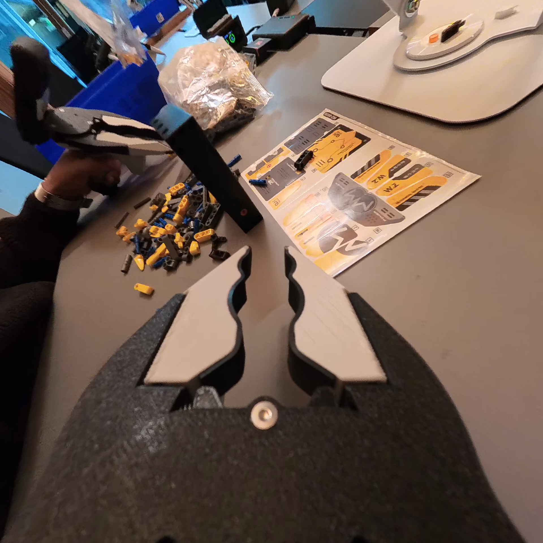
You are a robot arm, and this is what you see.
Operator: How far is it from the blue bin at [117, 91] over to point [13, 146]?
Robot: roughly 98.8 cm
Operator: How far is it from the tall black box at [211, 176] over to the sticker sheet at [361, 188]?
Robot: roughly 12.6 cm
Operator: How far is it from point [58, 247] over to point [221, 28]?
Robot: roughly 55.0 cm
Operator: How far is it from point [273, 150] over to point [430, 301]?
Robot: roughly 24.0 cm
Operator: How far is it from point [379, 185] over to point [401, 129]?
Robot: roughly 6.8 cm
Operator: I want to know how far the sticker sheet at [361, 188] is from the camera.
Robot: roughly 19.7 cm
Operator: Is the blue bin at [117, 91] out past 20 cm from the camera? Write 1 for yes and 0 for no.
Robot: 1
